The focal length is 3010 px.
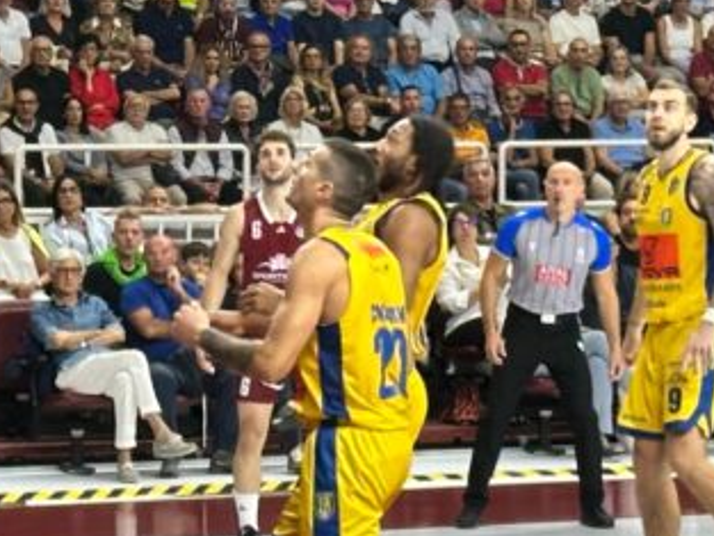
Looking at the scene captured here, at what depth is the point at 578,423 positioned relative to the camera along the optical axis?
1420 cm

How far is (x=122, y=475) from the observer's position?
15.8m

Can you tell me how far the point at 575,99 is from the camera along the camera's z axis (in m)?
20.8

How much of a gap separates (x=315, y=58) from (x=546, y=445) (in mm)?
3820

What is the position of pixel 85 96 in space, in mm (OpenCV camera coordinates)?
(-1734, -1093, 19206)

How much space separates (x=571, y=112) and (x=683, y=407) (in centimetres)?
926

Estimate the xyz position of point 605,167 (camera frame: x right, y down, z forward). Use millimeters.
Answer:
(1640, -662, 19856)

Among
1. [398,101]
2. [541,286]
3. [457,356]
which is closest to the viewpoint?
[541,286]

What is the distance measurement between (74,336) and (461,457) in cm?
239

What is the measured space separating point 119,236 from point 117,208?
3.48 ft

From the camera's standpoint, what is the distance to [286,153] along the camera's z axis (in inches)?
514

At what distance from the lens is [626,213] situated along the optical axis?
1771 centimetres

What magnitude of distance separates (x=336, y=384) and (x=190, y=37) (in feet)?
40.7

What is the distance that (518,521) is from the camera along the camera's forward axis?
47.4ft

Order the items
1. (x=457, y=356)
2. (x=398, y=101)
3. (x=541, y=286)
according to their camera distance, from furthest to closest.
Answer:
(x=398, y=101)
(x=457, y=356)
(x=541, y=286)

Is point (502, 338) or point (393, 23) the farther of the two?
point (393, 23)

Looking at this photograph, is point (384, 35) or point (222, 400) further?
point (384, 35)

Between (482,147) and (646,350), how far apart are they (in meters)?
7.17

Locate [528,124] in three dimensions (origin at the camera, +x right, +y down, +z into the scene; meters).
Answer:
(1.16, -0.98, 20.49)

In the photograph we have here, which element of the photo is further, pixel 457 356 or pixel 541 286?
pixel 457 356

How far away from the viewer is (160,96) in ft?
64.0

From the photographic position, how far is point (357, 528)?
813cm

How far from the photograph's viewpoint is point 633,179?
1922 cm
